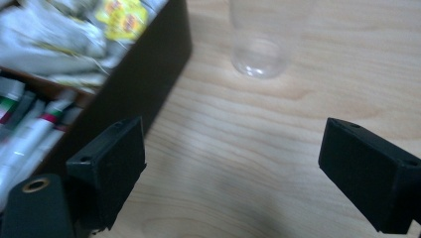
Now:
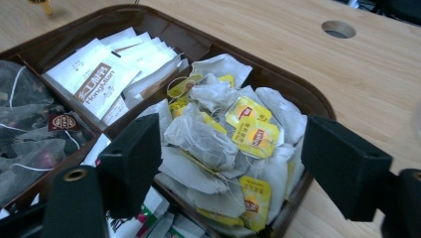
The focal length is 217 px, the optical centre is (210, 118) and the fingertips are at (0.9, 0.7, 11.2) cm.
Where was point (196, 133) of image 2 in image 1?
[48, 22]
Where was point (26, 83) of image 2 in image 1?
out of view
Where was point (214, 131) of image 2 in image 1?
[75, 22]
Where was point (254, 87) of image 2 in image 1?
out of view
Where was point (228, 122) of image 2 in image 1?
[100, 20]
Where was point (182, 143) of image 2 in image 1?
[35, 35]
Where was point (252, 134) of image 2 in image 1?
[122, 21]
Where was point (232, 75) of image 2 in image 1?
out of view
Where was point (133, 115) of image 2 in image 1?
out of view
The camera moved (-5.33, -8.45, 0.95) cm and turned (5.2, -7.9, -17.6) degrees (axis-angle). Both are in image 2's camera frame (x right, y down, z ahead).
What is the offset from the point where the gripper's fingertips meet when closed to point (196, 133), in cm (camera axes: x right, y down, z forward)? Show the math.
Match in image 1: (48, 22)
Lens distortion: small
Corrected for the turn = (48, 22) rotated by (-5.2, 7.9, 17.6) degrees = (124, 16)
Parallax in y = 16 - 133 = -117 px
Pixels from centre = 16 - 118 = -102 px
Depth = (focal length * move down - pixels from centre * move ahead) / parallax = (217 * (-8.45) - (-102) * 0.95) / (-117) = (-1833.65 - (-96.9)) / (-117) = -1736.75 / (-117) = 14.8 cm
Right of the camera = (x - centre x) * depth / focal length = (196 - 210) * 14.8 / 217 = -1.0 cm
Down from the camera = (y - centre y) * depth / focal length = (133 - 118) * 14.8 / 217 = 1.0 cm
From the fingertips = (right, down, depth) - fingertips = (-1.0, 1.0, 14.8) - (0.9, 0.7, 11.2) = (-1.9, 0.3, 3.6) cm
Between the fingers? no
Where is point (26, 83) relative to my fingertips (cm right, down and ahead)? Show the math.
Match in image 1: out of view, so can't triangulate
Estimated depth: about 17.7 cm
Right of the camera: about -15.2 cm
Down from the camera: about -2.9 cm
From the fingertips = (right, down, depth) - fingertips = (-15.2, -2.9, 17.7) - (0.9, 0.7, 11.2) = (-16.1, -3.6, 6.5) cm
Between the fingers? no
